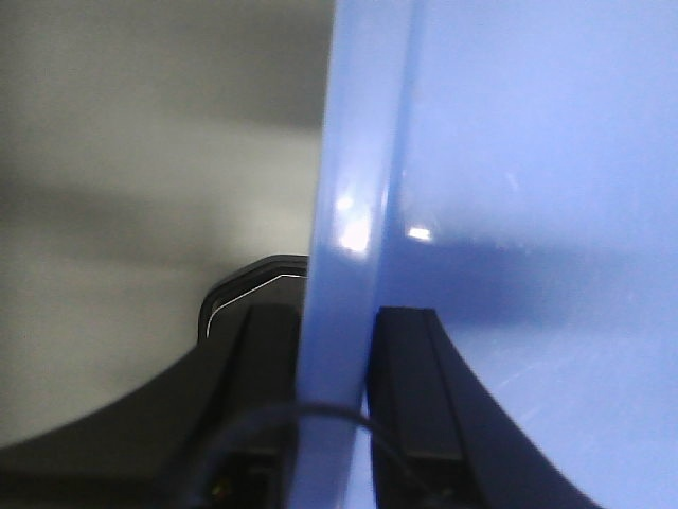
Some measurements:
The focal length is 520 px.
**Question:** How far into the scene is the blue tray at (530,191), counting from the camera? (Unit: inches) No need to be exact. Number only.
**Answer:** 5

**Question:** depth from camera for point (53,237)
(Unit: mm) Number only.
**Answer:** 916

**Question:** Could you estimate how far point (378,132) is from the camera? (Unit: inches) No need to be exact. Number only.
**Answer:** 4

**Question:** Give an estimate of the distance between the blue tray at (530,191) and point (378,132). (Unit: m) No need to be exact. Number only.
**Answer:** 0.06

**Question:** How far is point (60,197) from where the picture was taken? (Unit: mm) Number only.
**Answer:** 914

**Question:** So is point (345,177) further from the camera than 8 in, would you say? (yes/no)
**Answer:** no

